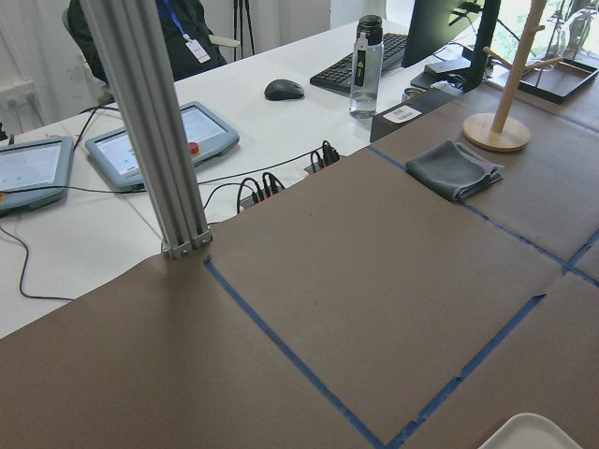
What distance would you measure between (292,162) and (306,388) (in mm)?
540

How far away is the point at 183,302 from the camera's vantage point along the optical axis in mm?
571

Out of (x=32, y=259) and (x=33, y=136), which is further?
(x=33, y=136)

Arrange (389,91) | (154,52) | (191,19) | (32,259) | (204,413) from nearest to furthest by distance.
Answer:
(154,52) < (204,413) < (32,259) < (389,91) < (191,19)

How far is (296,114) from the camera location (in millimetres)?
1058

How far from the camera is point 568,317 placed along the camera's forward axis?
563 millimetres

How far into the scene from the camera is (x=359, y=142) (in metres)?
0.981

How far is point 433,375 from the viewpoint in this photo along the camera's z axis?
0.507 metres

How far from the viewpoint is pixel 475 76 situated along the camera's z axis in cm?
99.8

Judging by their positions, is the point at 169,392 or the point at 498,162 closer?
the point at 169,392

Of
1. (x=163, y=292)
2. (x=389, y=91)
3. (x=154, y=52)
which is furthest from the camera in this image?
(x=389, y=91)

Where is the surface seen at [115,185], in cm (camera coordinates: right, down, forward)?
(-36.8, -8.3, 87.0)

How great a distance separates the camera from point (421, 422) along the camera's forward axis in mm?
470

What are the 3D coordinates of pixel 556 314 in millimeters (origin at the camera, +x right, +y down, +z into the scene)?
(334, 114, 566)

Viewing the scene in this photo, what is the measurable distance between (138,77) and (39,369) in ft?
1.160

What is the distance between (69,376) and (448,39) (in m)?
1.030

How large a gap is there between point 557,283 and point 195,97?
893 mm

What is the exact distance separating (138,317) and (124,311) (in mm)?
20

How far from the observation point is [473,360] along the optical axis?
20.50 inches

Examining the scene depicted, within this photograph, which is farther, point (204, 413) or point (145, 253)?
point (145, 253)

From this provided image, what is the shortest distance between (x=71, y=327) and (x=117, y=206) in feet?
1.145

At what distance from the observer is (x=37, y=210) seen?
0.832m

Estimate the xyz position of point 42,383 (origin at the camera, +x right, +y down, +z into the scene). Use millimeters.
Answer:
(-293, 179, 494)
